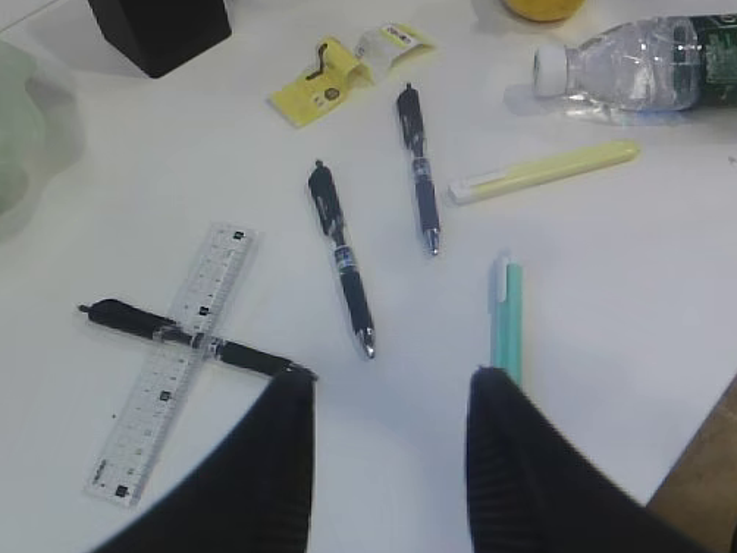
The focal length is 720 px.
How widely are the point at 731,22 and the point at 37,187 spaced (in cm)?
46.1

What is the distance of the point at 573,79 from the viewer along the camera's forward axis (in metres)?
0.47

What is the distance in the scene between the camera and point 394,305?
1.369 feet

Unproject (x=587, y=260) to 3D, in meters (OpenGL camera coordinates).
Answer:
(0.130, 0.010, -0.427)

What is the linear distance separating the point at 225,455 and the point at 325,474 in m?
0.29

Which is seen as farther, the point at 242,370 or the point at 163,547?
the point at 242,370

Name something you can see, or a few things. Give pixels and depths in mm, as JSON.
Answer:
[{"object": "black pen", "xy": [184, 341], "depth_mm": 406}]

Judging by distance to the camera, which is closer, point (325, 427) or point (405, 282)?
point (325, 427)

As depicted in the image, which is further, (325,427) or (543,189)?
(543,189)

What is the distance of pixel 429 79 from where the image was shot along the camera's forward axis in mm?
517

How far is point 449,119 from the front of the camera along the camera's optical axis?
1.623 ft

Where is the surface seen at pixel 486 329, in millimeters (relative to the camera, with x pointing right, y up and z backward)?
(66, -29, -406)

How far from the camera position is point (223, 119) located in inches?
19.99

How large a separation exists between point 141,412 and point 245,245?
0.11m

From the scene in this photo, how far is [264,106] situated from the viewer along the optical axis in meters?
0.51

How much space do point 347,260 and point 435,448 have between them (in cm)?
11.9

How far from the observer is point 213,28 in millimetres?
540

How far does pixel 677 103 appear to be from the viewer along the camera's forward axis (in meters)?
0.46
